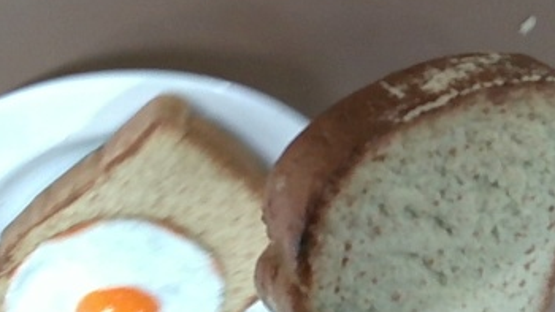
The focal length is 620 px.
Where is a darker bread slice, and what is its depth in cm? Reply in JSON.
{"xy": [424, 201], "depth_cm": 15.1}
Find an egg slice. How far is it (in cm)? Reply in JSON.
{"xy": [118, 293], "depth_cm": 26.1}
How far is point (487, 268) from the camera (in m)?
0.181
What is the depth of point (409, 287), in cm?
16.5
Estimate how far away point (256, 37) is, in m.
0.270
